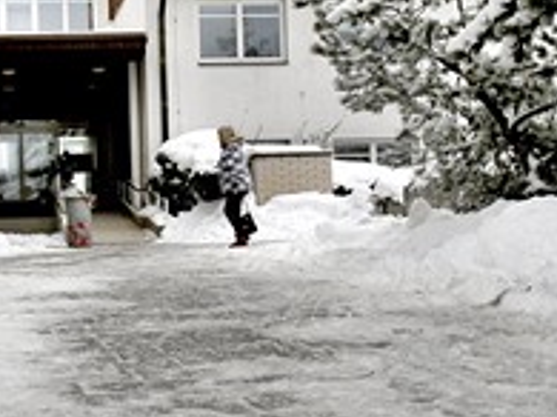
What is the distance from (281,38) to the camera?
21.9 metres

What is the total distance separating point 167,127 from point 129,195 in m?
3.07

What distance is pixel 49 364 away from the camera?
12.1ft

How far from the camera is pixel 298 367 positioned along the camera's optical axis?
12.1 feet

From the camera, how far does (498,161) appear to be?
889 centimetres

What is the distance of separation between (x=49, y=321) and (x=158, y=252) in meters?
7.40

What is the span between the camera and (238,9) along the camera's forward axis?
2188cm

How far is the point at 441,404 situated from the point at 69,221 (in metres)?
12.9

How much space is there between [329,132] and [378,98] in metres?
11.8

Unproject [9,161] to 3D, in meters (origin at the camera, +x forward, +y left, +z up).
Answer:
(31.83, 8.99, 1.60)

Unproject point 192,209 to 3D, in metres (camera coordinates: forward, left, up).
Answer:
(18.01, 1.61, -0.03)

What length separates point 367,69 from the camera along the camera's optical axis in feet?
30.0

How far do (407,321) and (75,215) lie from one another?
429 inches

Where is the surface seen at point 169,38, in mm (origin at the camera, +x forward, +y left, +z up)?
(21232, 2393, 3676)

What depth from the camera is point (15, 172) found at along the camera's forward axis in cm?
3188

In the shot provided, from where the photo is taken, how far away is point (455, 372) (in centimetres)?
357

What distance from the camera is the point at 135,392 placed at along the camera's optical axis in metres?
3.18
